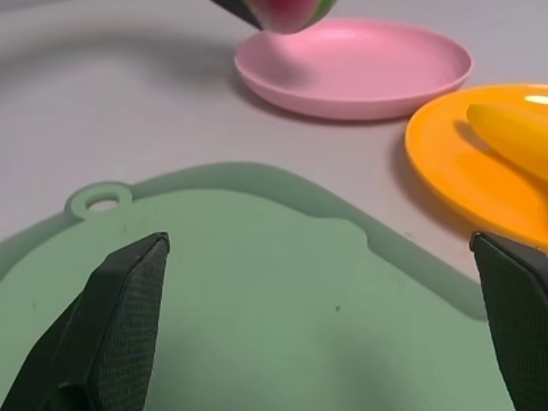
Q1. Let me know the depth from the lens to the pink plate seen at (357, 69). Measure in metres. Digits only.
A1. 0.449

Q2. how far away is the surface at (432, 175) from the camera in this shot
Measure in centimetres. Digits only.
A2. 30.1

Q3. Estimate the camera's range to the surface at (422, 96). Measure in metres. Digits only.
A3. 0.357

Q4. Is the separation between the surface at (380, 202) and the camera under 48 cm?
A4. yes

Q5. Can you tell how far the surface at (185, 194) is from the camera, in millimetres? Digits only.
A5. 299

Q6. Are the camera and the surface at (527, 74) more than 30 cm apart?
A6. yes

